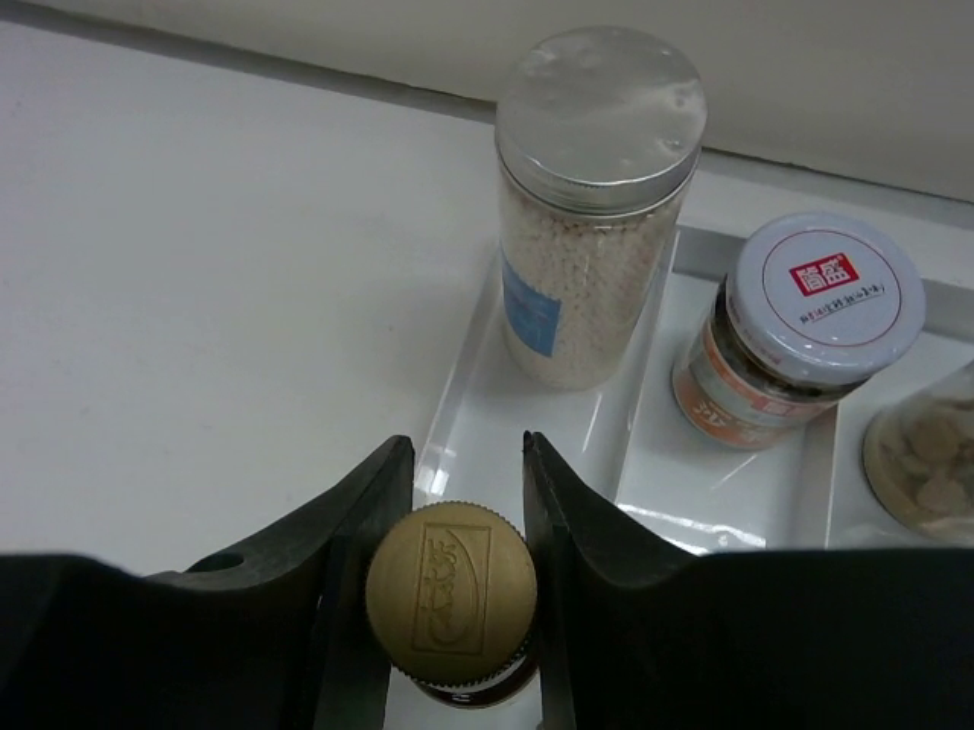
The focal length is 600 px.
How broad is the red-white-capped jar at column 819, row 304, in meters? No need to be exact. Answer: I'd put it at 0.06 meters.
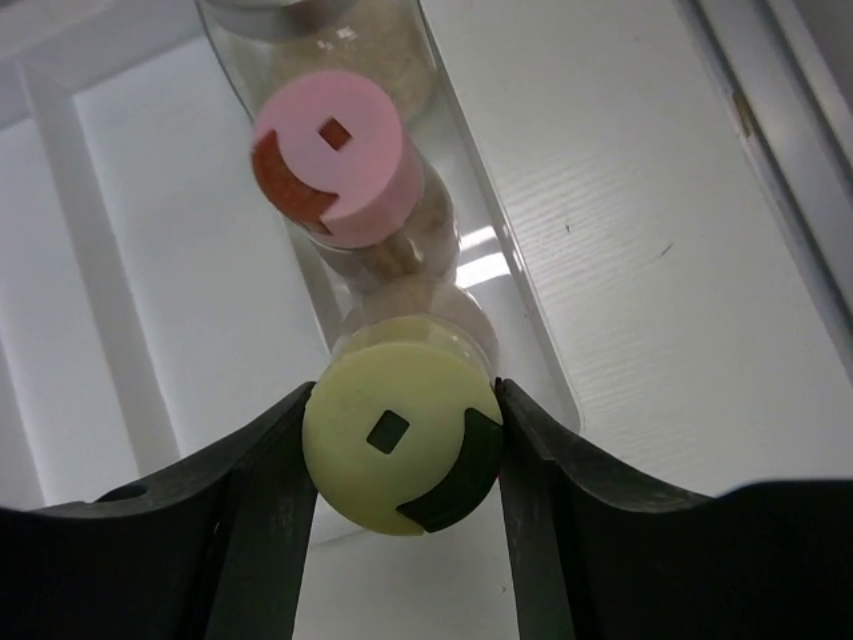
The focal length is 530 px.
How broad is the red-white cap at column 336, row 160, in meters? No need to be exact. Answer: I'd put it at 0.04 meters.
